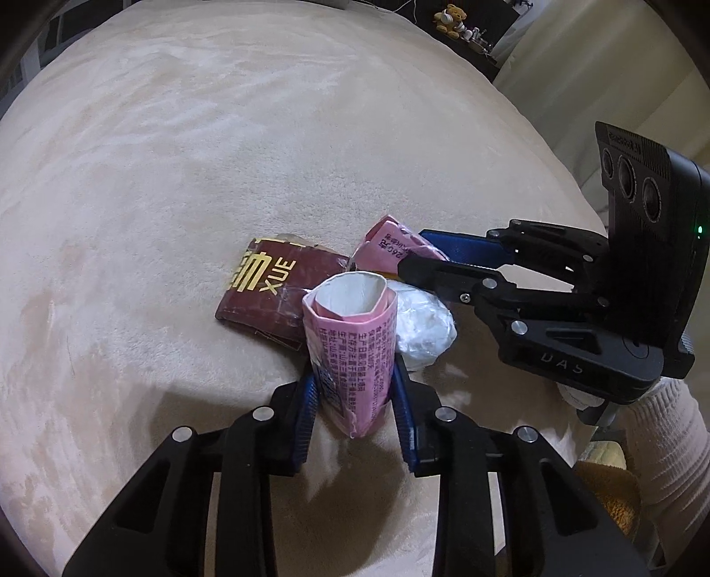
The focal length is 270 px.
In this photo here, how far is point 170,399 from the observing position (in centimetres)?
9.7

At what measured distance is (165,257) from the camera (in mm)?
119

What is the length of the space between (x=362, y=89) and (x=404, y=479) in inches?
14.24

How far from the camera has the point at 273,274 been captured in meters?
0.124

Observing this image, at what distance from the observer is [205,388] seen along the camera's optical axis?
0.106 metres

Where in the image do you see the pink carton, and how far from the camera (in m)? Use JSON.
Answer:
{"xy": [350, 341], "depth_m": 0.083}

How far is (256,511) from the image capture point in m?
0.044

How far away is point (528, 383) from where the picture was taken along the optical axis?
0.595 ft

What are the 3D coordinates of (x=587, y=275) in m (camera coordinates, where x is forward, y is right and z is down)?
(0.110, 0.126, -0.012)

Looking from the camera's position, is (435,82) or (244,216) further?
(435,82)

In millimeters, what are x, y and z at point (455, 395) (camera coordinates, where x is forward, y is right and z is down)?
(152, 60, 60)

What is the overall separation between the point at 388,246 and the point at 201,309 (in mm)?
102

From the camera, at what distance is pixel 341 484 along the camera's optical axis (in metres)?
0.111

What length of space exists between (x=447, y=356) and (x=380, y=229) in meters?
0.087

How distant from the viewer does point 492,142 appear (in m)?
0.347

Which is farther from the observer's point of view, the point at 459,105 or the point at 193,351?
the point at 459,105

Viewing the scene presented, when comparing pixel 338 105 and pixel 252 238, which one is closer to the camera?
pixel 252 238

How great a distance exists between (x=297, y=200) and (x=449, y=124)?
0.278 m
